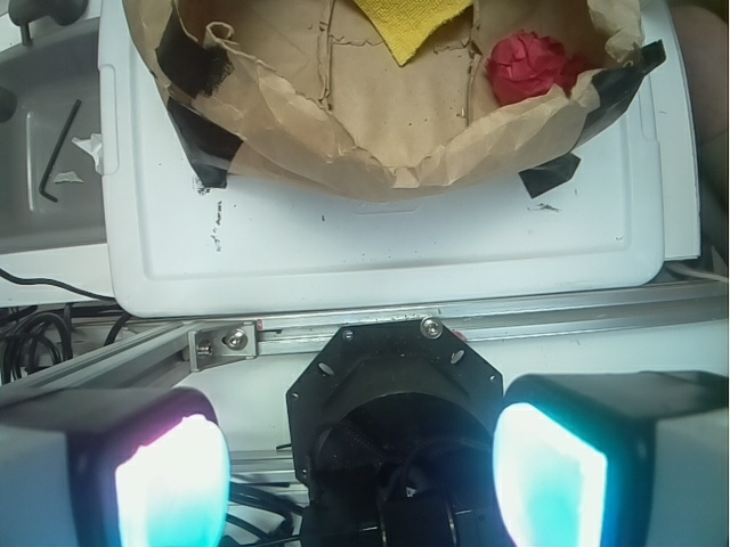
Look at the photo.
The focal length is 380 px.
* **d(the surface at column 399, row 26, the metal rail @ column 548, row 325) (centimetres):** 23.7
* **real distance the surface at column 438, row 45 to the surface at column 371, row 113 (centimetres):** 7.1
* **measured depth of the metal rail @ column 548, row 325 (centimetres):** 26.8
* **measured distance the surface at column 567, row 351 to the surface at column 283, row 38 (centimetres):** 30.3
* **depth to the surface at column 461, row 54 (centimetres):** 26.1
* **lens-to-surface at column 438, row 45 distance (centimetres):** 26.1
